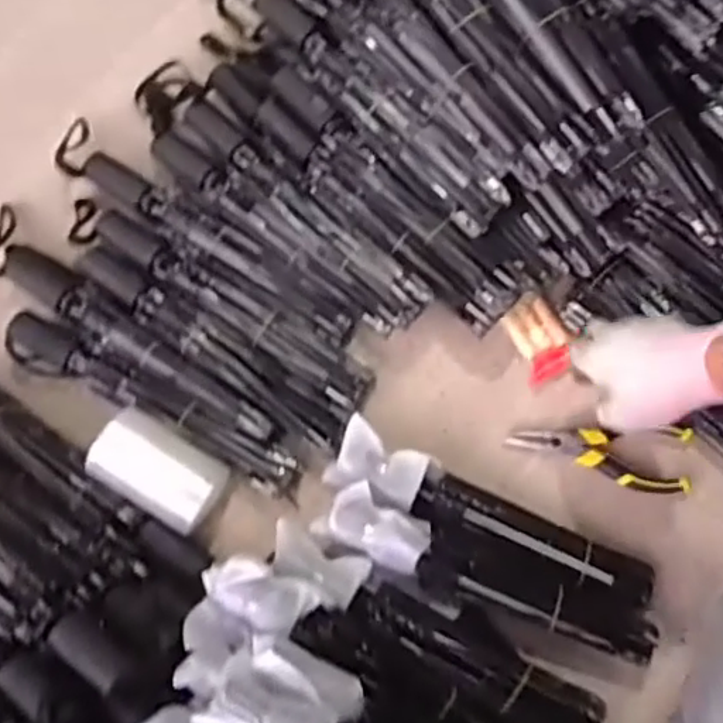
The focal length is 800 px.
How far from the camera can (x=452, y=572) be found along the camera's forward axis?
25.60 inches

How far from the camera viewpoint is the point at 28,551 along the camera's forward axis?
2.116 ft

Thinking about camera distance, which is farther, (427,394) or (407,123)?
(427,394)

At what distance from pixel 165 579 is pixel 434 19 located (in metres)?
0.479

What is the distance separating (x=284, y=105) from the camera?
0.695m

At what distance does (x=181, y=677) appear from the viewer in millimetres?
590

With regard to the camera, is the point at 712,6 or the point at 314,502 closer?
the point at 712,6

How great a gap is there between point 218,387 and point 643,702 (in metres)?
0.440

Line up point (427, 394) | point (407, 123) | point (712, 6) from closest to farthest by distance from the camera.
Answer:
point (712, 6), point (407, 123), point (427, 394)

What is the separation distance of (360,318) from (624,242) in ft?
0.778

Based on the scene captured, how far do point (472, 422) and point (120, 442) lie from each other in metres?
0.291

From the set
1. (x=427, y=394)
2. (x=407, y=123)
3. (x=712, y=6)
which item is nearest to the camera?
(x=712, y=6)

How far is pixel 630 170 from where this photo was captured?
0.611m

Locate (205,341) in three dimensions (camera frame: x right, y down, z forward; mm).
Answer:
(-131, -19, 706)

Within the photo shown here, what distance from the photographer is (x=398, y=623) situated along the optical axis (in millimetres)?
625

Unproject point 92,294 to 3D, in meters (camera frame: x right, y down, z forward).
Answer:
(-0.229, -0.060, 0.723)

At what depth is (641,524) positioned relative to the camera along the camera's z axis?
66.8cm

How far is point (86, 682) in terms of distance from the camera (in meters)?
0.601

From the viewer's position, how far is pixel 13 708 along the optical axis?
614mm

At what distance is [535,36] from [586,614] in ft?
1.492

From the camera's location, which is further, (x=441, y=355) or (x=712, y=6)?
(x=441, y=355)

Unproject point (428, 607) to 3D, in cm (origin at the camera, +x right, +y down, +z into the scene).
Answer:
(5.5, 19.4, 64.4)

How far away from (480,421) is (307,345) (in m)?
0.165
